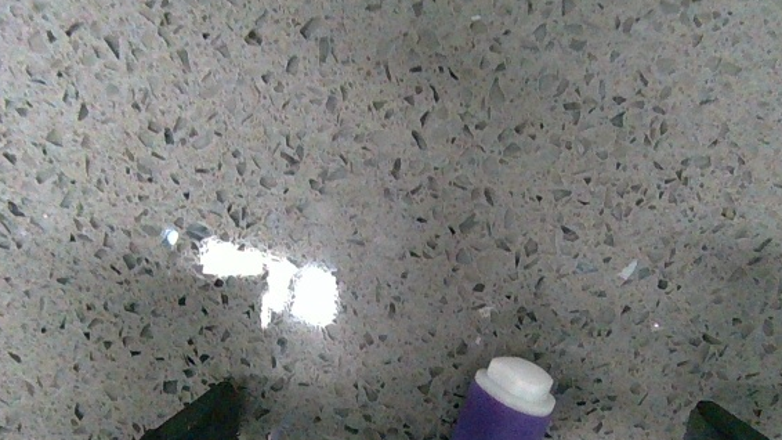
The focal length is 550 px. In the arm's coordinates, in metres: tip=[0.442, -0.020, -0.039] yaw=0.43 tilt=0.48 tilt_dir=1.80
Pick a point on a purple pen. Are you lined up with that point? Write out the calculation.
Purple pen: at (510, 403)
Spot straight below the gripper: (458, 403)
Gap right in the image: about 0.007 m
Gap up in the image: about 0.002 m
Image right, in the arm's axes = (cos(yaw), sin(yaw)) = (cos(0.43), sin(0.43)) = (0.909, 0.417)
Image up, in the arm's axes = (-sin(yaw), cos(yaw)) = (-0.417, 0.909)
Move = gap right * image right + gap up * image up = 0.007 * (0.909, 0.417) + 0.002 * (-0.417, 0.909) = (0.006, 0.005) m
New position = tip + move = (0.442, -0.020) + (0.006, 0.005) = (0.448, -0.015) m
Length of the move = sqrt(0.006^2 + 0.005^2) = 0.008 m
Lined up (within 0.02 m)? 0.008 < 0.02, so yes
